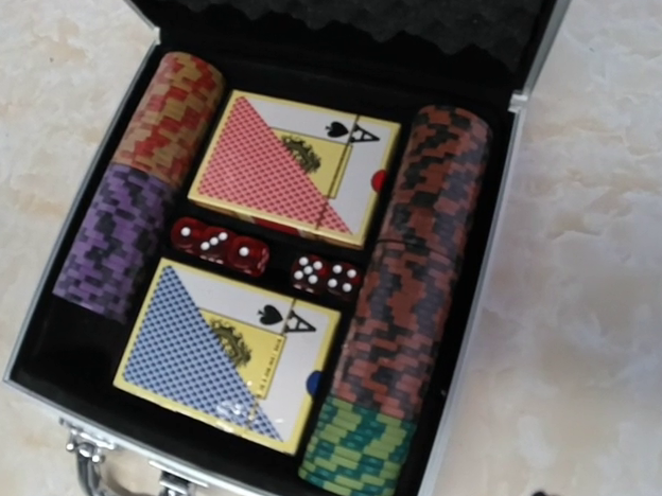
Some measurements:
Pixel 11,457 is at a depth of 25 centimeters.
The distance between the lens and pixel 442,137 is 24 centimeters.
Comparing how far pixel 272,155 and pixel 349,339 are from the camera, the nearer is pixel 349,339.
